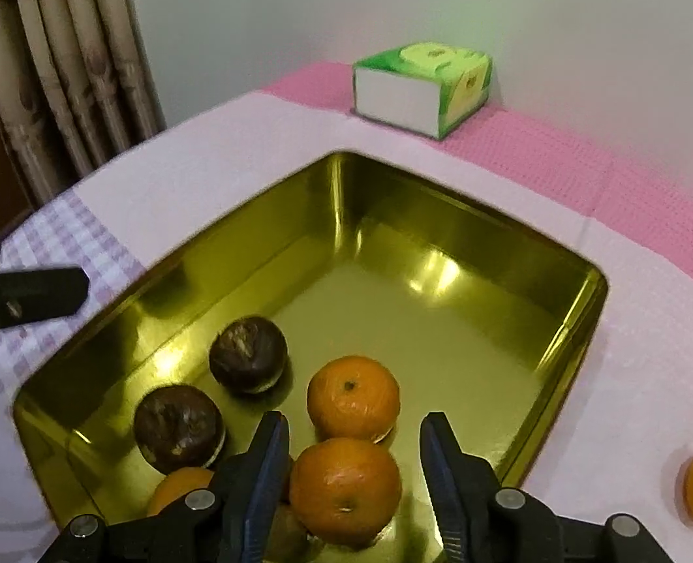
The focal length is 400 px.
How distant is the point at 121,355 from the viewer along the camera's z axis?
17.7 centimetres

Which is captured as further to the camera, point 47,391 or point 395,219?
point 395,219

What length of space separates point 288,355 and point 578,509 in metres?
0.158

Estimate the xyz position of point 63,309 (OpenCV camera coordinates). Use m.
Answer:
(-0.097, 0.007, 0.112)

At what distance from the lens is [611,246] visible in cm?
24.7

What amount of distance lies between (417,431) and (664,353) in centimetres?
16.4

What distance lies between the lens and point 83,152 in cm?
84.6

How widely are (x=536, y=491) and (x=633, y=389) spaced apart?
8.6cm

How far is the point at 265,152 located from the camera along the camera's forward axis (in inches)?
13.30

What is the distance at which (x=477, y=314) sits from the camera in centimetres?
20.8

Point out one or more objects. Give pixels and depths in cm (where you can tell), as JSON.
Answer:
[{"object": "partly hidden orange", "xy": [177, 488]}, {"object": "gold tray", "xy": [484, 214], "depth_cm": 19.9}, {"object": "small greenish fruit", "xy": [291, 533], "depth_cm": 13.3}]

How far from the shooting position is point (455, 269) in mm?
230

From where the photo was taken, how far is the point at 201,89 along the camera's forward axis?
787 millimetres

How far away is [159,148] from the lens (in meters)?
0.366

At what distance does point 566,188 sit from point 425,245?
0.514 ft

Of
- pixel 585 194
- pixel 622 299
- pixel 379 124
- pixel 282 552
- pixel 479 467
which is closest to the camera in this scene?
pixel 479 467

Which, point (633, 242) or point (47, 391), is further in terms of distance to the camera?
point (633, 242)

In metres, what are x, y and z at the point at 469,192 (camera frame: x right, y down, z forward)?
(0.092, -0.068, 0.290)
